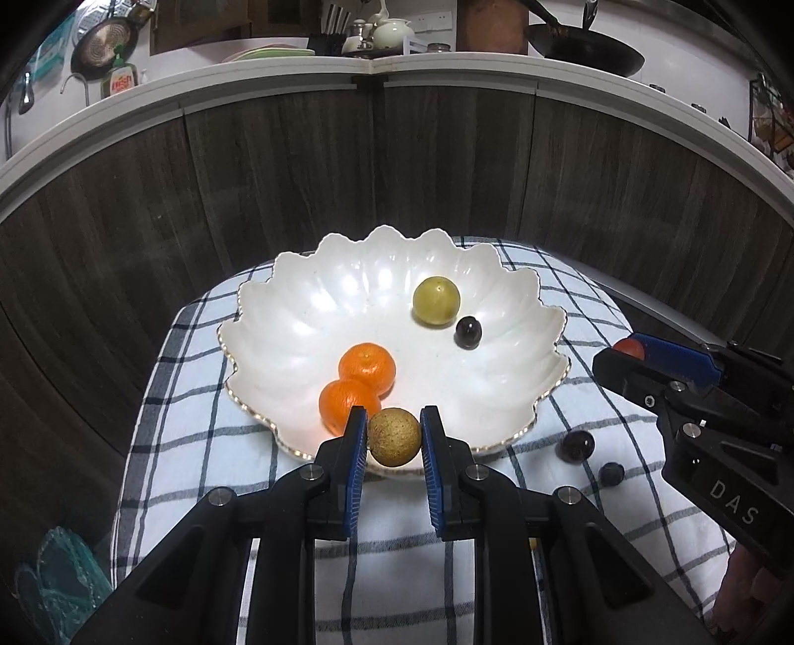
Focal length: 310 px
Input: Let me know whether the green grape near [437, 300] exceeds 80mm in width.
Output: No
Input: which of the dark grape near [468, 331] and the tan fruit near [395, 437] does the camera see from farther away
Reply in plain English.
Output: Of the dark grape near [468, 331] and the tan fruit near [395, 437], the one sitting further away is the dark grape.
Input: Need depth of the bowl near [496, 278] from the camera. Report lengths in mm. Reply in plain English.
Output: Relative to the camera, the bowl near [496, 278] sits at a depth of 298mm.
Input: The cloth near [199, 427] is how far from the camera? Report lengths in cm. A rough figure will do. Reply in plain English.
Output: The cloth near [199, 427] is at a depth of 22cm.
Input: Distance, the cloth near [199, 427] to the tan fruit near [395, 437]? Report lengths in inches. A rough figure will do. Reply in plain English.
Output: The distance of the cloth near [199, 427] from the tan fruit near [395, 437] is about 8in.
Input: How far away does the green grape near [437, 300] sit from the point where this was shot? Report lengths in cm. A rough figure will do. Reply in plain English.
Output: The green grape near [437, 300] has a depth from the camera of 28cm.
